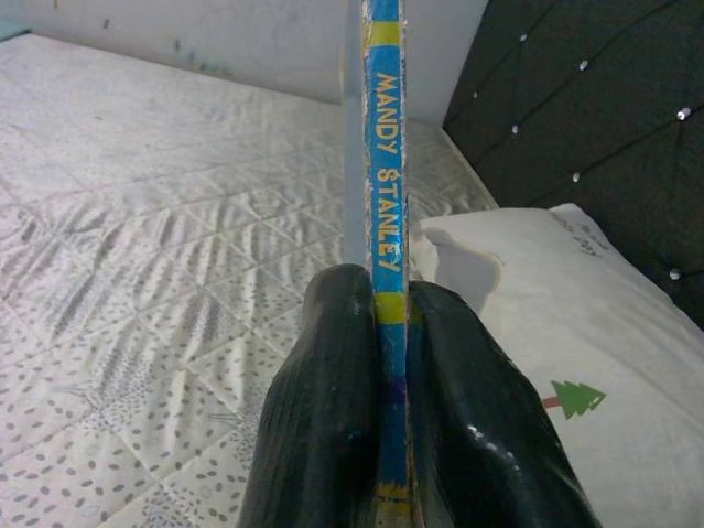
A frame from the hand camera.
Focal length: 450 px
The camera's distance to the point at x=688, y=254 comes out to 642mm.
The camera's distance to the point at x=244, y=143 comes out to 1014mm.
The camera's distance to the point at x=467, y=314 comes out to 78mm.
The camera's distance to the point at x=661, y=260 comes out to 680mm.
The camera's distance to the point at x=504, y=146 comes out to 1114mm.
The camera's distance to the point at x=654, y=191 comes out to 702mm.
